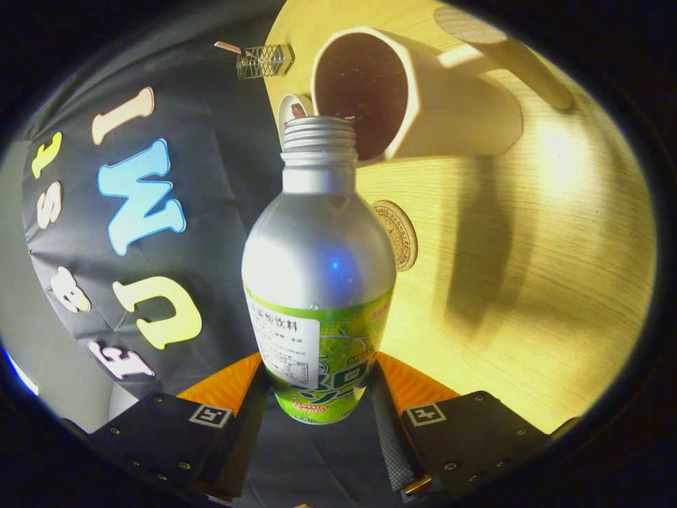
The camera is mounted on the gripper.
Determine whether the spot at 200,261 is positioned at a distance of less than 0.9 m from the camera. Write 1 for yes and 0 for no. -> 1
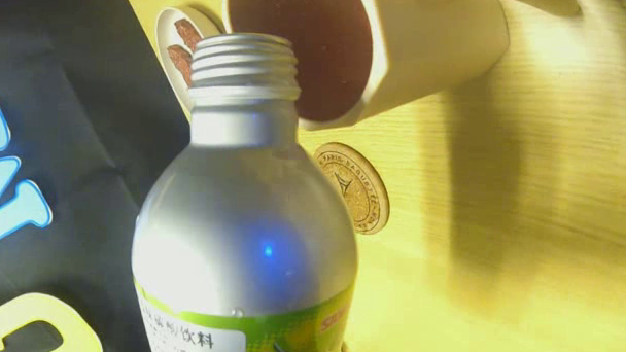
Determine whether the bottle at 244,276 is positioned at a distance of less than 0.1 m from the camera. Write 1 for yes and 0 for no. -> 1
